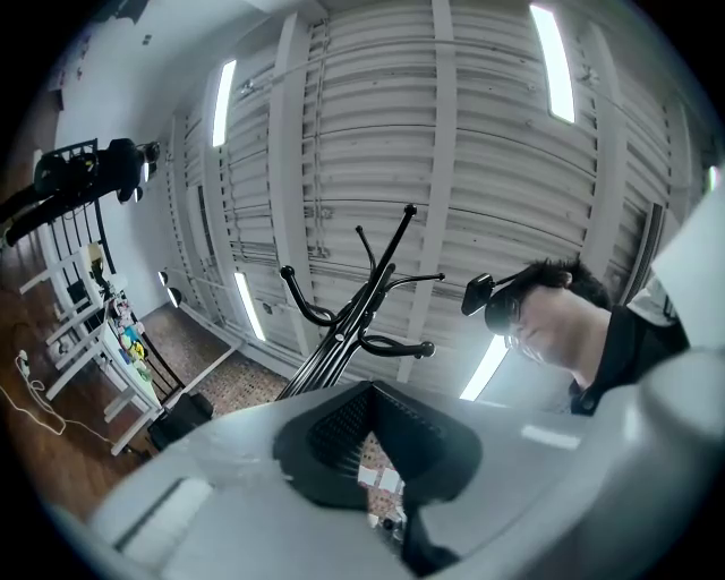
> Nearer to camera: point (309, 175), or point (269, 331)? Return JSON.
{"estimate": "point (309, 175)"}
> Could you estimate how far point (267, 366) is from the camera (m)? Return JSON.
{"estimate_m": 3.04}
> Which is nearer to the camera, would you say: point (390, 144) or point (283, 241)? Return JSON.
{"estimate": "point (390, 144)"}
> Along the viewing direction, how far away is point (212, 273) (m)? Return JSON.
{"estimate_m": 3.07}
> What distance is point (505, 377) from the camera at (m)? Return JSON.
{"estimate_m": 1.90}
